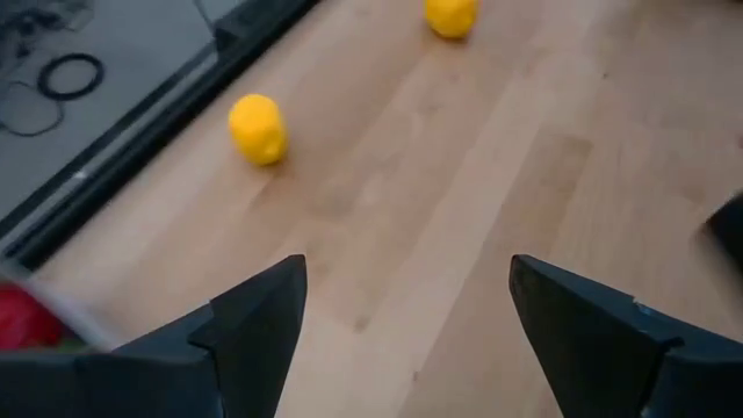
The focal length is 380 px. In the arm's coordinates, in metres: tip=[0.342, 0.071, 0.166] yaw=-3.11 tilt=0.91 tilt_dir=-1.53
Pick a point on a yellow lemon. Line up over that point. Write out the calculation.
Yellow lemon: at (257, 121)
Where the gripper would land: (394, 373)
Error right in the image ≈ -0.110 m
Error up in the image ≈ 0.190 m
Image right, in the arm's axes = (cos(yaw), sin(yaw)) = (cos(-3.11), sin(-3.11)) = (-1.000, -0.032)
Image up, in the arm's axes = (-sin(yaw), cos(yaw)) = (0.032, -1.000)
Move = error right · image right + error up · image up = -0.110 · (-1.000, -0.032) + 0.190 · (0.032, -1.000) = (0.116, -0.186) m
Target = tip + move = (0.342, 0.071) + (0.116, -0.186) = (0.458, -0.115) m
Length of the move = √(0.116² + (-0.186)²) = 0.219 m
Lined up already (within 0.02 m)? 0.219 ≥ 0.02, so no
